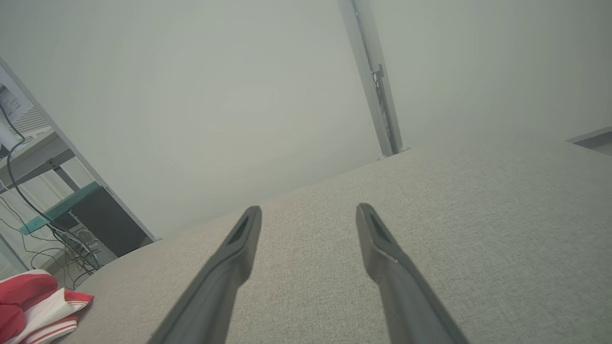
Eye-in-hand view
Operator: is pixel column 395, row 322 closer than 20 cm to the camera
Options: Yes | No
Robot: Yes
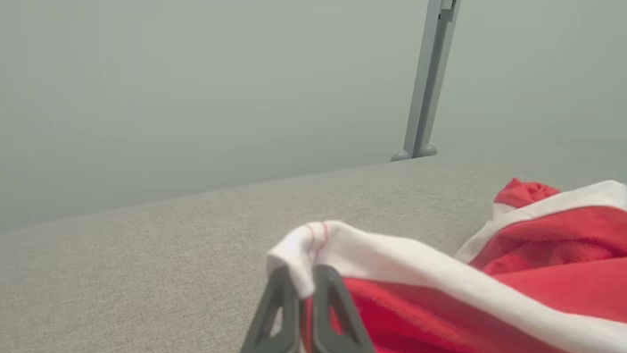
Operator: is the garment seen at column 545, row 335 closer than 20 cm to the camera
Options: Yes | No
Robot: Yes
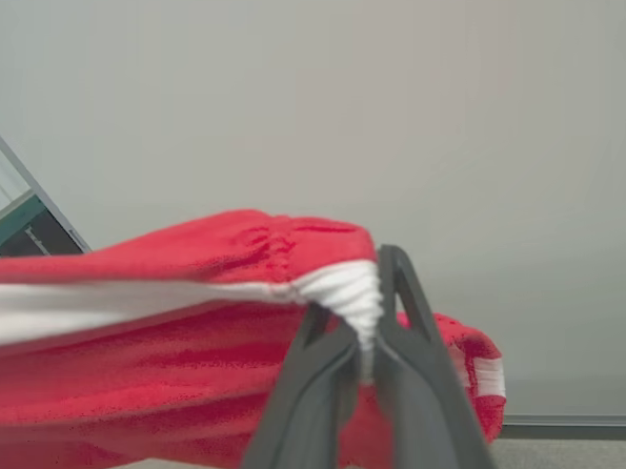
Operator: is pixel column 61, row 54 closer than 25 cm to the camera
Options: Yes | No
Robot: No
